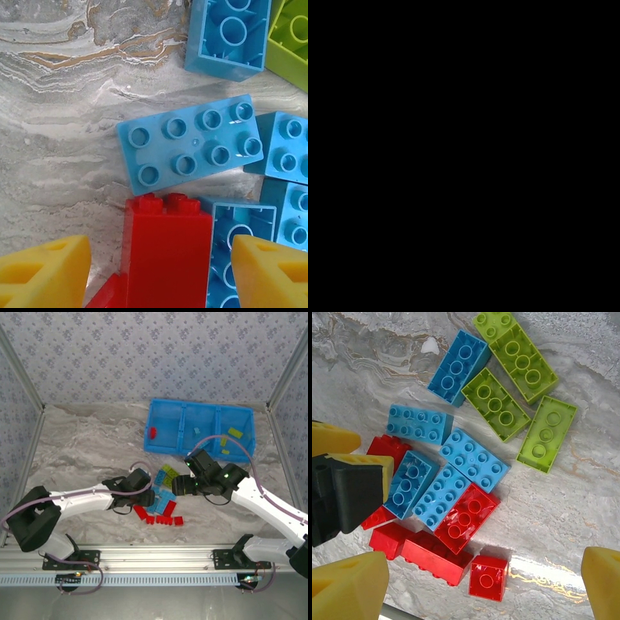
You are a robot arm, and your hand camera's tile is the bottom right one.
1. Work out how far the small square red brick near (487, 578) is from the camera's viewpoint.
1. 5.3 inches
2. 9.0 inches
2
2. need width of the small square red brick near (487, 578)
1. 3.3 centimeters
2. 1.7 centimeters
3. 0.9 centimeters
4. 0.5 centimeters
1
